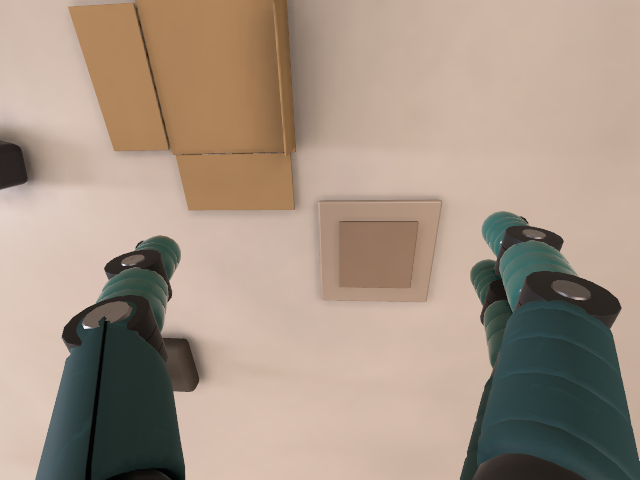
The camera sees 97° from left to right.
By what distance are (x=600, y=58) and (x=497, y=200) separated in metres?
0.135

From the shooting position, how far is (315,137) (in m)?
0.281

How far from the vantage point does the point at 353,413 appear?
0.453 meters

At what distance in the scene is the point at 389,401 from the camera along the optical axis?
17.15 inches

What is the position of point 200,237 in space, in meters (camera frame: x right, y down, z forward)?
(-0.141, -0.003, 0.338)

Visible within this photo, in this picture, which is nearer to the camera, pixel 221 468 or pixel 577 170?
pixel 577 170

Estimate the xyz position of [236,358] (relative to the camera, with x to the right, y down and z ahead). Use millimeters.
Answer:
(-123, 174, 419)

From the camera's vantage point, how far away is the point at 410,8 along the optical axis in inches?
9.20

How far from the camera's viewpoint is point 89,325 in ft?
0.238

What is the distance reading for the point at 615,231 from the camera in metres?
0.300

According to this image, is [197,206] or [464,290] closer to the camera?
[197,206]

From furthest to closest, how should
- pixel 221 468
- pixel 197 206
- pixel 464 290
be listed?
1. pixel 221 468
2. pixel 464 290
3. pixel 197 206

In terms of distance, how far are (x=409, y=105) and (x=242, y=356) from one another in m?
0.385

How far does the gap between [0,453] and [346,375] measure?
75.0cm

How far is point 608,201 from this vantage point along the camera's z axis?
11.32 inches

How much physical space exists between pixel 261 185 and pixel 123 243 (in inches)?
7.69

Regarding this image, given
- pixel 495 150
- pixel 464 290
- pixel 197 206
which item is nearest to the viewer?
pixel 495 150

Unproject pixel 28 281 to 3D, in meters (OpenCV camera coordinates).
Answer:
(-0.393, 0.056, 0.385)

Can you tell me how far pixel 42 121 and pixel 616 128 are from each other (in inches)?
21.91

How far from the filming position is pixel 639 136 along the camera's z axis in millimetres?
261

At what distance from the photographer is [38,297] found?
0.396 metres

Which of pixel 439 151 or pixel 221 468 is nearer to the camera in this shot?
pixel 439 151

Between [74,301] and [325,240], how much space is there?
363mm
